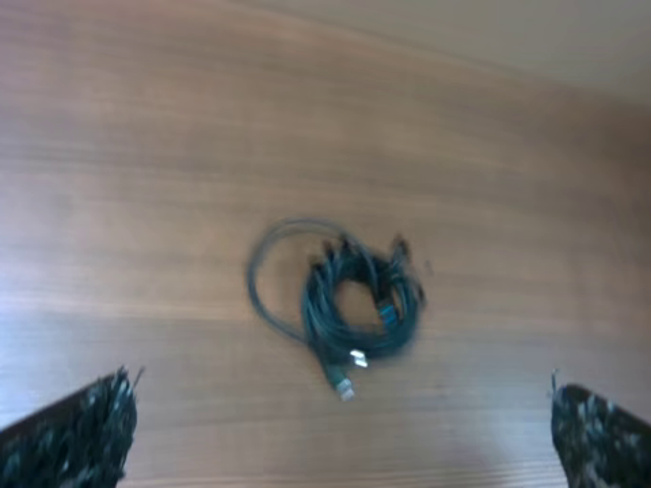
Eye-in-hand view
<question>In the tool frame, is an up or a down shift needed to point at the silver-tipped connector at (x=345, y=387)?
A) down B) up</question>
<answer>A</answer>
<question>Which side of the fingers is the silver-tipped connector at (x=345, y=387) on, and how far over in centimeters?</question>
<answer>Left: 0.5 centimeters</answer>
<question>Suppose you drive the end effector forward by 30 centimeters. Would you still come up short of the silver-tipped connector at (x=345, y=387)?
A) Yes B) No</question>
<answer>B</answer>
